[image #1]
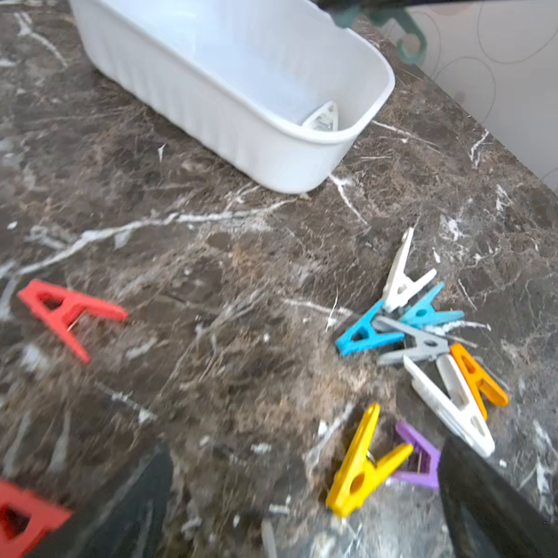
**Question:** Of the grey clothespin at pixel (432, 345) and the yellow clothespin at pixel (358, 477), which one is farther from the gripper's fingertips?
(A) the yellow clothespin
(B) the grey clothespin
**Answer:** (B)

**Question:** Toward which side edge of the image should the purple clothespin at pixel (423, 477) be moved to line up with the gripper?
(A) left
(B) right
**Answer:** (A)

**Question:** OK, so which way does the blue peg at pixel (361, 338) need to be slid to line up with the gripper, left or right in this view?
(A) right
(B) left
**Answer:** (B)

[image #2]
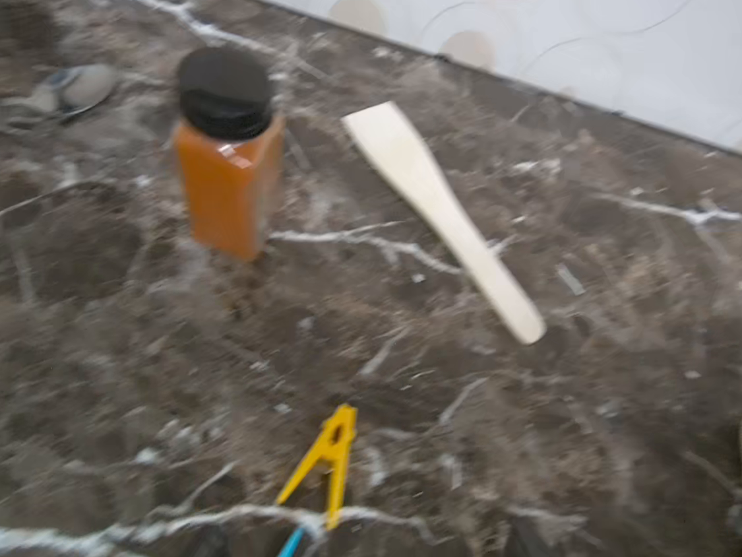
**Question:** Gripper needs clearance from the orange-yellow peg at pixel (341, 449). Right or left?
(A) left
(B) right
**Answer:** (B)

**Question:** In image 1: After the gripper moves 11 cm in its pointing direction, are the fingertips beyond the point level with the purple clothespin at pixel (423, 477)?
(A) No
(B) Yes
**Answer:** (B)

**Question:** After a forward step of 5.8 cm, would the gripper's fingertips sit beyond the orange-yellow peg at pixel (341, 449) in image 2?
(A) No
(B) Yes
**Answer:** (A)

